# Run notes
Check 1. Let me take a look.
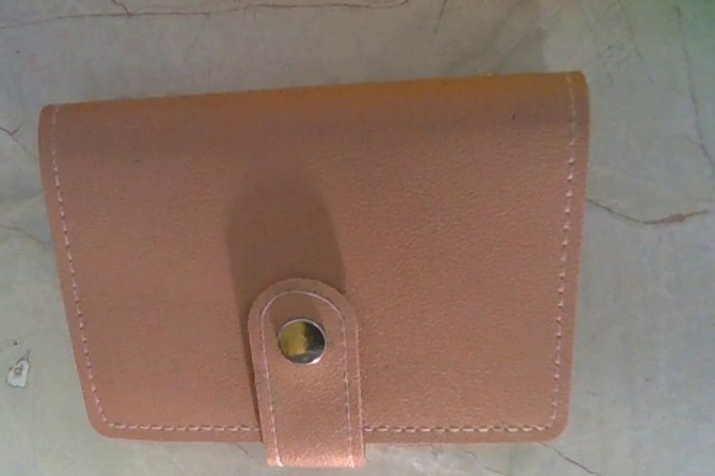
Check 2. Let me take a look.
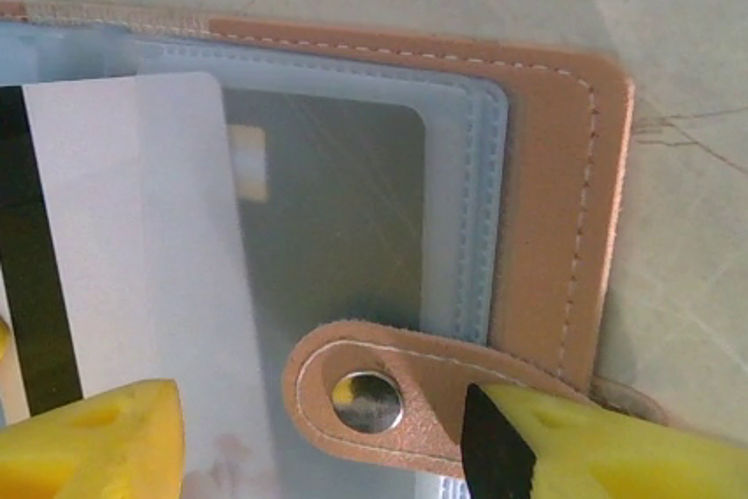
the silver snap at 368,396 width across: 0.010 metres
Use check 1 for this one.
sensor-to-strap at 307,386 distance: 0.116 metres
